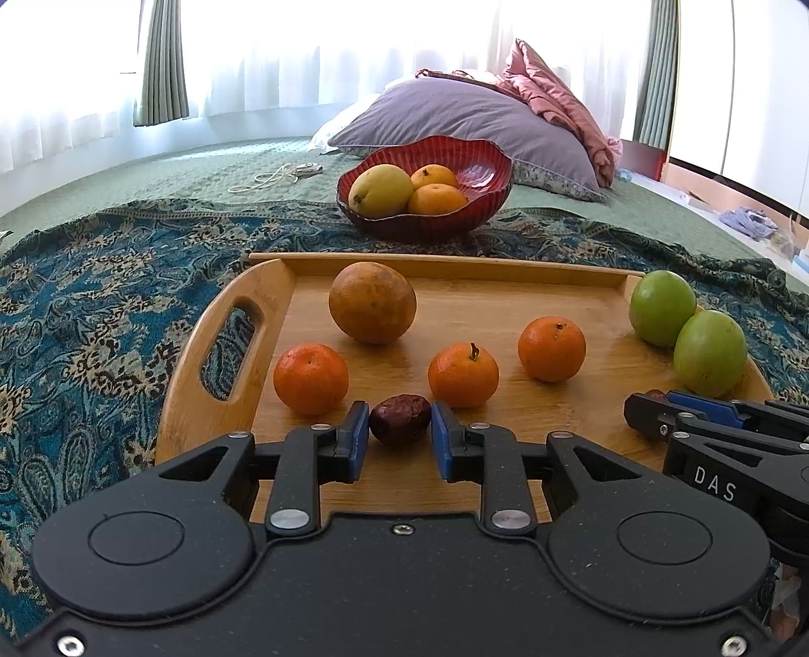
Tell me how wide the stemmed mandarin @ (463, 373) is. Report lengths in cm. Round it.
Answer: 4 cm
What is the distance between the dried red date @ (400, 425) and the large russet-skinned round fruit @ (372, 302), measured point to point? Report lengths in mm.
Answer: 78 mm
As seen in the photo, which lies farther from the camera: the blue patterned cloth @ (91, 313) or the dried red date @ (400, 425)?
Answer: The blue patterned cloth
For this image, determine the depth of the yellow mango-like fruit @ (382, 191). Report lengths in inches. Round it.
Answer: 15 in
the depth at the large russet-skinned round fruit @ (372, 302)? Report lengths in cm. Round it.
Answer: 21 cm
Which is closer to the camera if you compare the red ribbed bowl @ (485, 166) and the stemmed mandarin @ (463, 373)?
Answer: The stemmed mandarin
